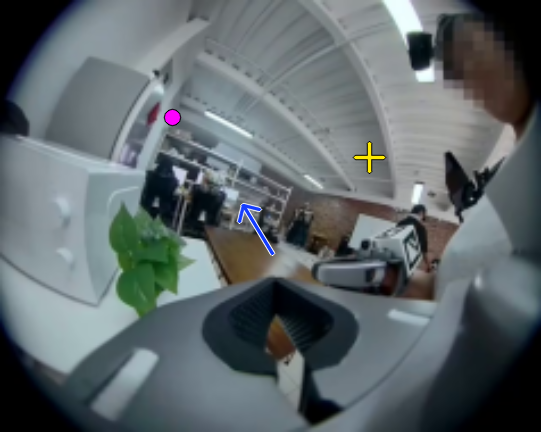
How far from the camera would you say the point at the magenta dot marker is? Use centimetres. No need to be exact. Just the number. 212
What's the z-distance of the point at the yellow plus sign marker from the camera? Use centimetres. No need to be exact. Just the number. 234
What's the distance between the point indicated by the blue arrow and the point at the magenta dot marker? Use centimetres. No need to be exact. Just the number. 357
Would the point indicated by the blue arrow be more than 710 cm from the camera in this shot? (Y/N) N.
